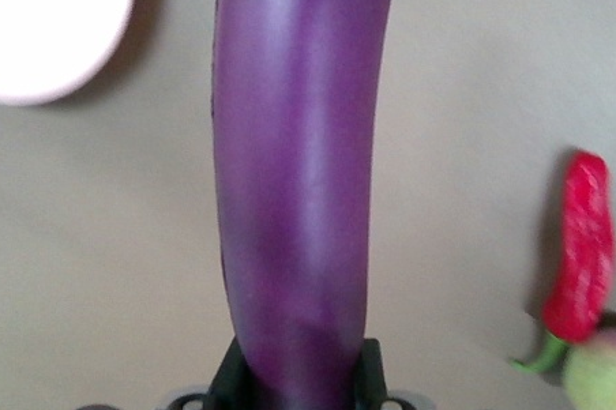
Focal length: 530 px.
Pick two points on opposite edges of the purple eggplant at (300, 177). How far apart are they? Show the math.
Real size ≈ 3.7 cm
Endpoints: (215, 168), (370, 185)
Size in the image = sqrt((370 - 215)^2 + (185 - 168)^2) = 156 px
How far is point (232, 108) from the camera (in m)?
0.117
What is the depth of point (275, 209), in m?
0.120
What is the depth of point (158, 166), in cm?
41.0
